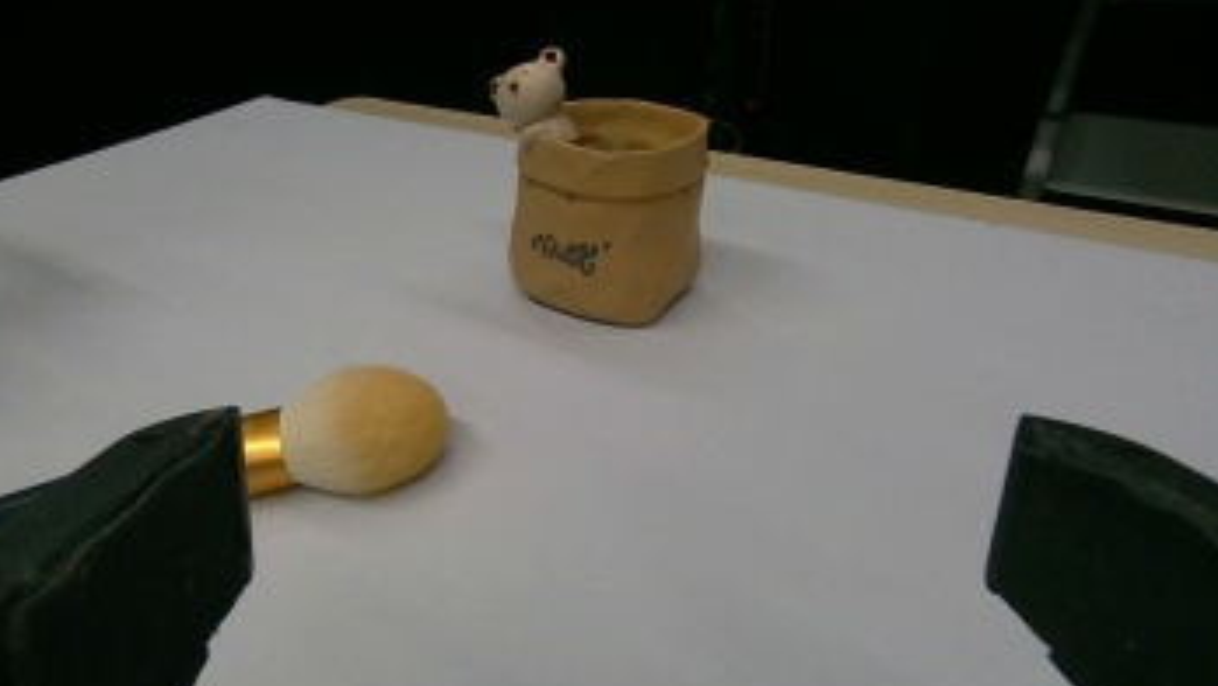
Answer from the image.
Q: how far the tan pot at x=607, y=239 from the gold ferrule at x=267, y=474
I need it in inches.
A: 6.1in
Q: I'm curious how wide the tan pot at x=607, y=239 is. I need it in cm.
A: 7.6cm
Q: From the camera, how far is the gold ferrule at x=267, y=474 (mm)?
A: 245mm
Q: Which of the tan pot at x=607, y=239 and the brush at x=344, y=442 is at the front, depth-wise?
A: the brush
